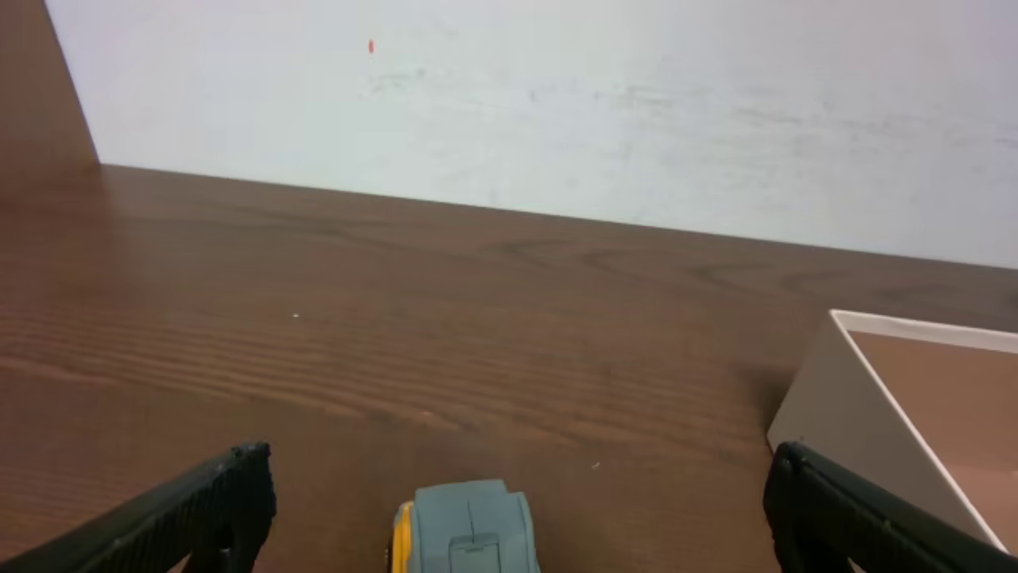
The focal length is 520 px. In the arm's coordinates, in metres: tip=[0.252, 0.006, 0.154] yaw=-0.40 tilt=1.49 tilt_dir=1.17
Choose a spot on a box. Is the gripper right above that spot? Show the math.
Box: at (942, 400)
Going straight down, the gripper lands: below the picture
Gap right in the picture ≈ 0.265 m
Gap up in the picture ≈ 0.162 m
Picture right, in the arm's axes = (cos(yaw), sin(yaw)) = (cos(-0.40), sin(-0.40)) = (0.921, -0.389)
Picture up, in the arm's axes = (-sin(yaw), cos(yaw)) = (0.389, 0.921)
Move = gap right × picture right + gap up × picture up = 0.265 × (0.921, -0.389) + 0.162 × (0.389, 0.921) = (0.307, 0.046) m
Target = tip + move = (0.252, 0.006) + (0.307, 0.046) = (0.559, 0.052) m
Length of the move = √(0.307² + 0.046²) = 0.310 m
Lined up (within 0.02 m)? 0.310 ≥ 0.02, so no
